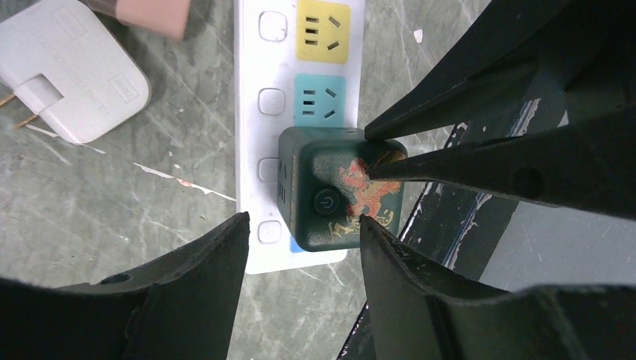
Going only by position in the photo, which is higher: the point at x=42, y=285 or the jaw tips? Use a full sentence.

In the photo, the jaw tips appear higher than the point at x=42, y=285.

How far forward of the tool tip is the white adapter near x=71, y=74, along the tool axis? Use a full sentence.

The remaining forward travel before the fingers are even with the white adapter near x=71, y=74 is 6.8cm.

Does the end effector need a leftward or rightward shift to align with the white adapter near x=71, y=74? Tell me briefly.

The white adapter near x=71, y=74 lies to the gripper's left.

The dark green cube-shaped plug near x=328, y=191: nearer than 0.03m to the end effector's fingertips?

Yes.

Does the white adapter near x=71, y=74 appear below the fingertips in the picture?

No.

